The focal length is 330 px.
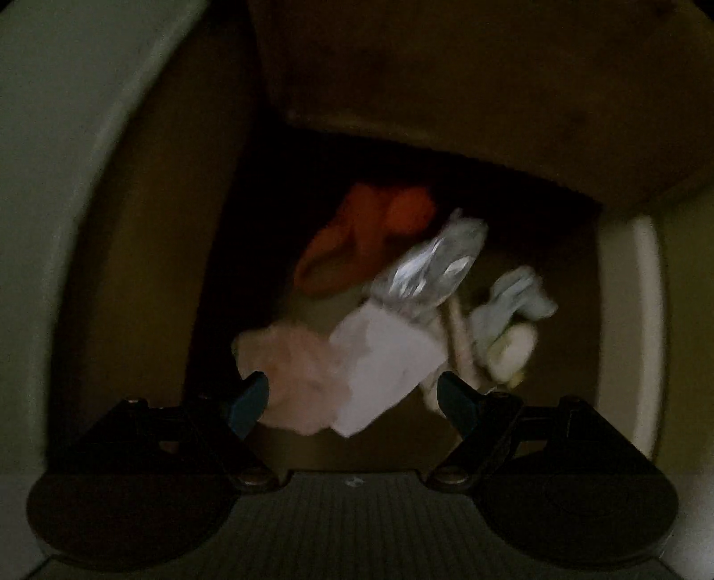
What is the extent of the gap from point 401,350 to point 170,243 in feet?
0.700

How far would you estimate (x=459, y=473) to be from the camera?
0.198 ft

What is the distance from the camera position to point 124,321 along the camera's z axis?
0.529 feet

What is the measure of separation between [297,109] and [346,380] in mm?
284

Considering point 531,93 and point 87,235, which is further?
point 531,93

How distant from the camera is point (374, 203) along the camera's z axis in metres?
0.325

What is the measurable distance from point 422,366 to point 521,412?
8.66 inches

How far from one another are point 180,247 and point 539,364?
429 millimetres

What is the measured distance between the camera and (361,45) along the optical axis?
0.723ft

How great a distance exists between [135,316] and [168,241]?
0.200ft

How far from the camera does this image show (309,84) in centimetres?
27.4

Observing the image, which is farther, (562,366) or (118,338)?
(562,366)

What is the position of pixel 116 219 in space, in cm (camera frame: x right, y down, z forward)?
(-12.3, -4.1, 13.9)

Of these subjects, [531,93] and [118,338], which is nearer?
[118,338]

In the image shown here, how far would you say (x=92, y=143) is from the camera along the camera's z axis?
0.107 metres

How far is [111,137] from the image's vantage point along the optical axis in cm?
11.9

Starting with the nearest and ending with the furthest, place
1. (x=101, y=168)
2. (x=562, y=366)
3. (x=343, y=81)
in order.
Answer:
(x=101, y=168), (x=343, y=81), (x=562, y=366)

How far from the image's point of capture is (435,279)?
0.307 meters

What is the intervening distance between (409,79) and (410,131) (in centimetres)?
8.2

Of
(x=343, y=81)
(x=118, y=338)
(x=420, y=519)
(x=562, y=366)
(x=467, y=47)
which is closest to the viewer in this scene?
(x=420, y=519)

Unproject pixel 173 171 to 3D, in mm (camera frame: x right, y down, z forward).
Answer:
(-121, -86, 191)

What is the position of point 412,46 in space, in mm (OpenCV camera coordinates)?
(51, -207, 213)

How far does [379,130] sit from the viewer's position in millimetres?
340
